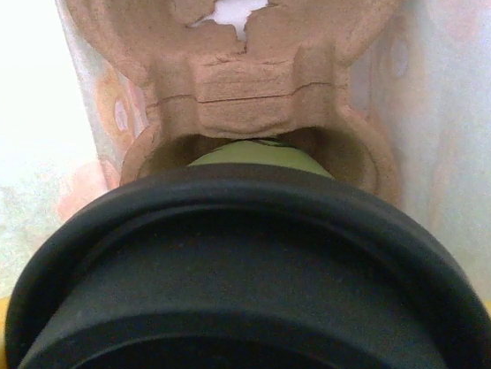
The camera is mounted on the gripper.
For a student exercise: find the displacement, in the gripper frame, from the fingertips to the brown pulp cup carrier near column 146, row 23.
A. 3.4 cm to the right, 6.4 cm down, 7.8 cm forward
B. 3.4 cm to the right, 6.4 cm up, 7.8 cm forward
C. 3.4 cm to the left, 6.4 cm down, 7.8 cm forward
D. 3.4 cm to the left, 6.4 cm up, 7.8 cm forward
D. 3.4 cm to the left, 6.4 cm up, 7.8 cm forward
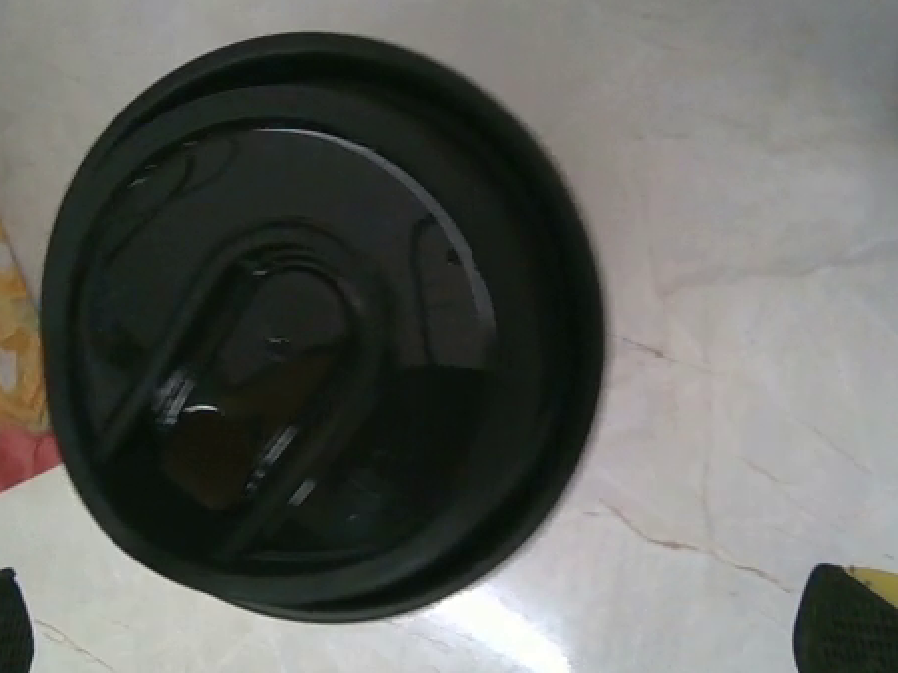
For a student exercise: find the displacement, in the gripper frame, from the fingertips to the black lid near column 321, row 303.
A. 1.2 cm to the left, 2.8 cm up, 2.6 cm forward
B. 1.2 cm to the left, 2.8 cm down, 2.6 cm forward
A. 1.2 cm to the left, 2.8 cm up, 2.6 cm forward
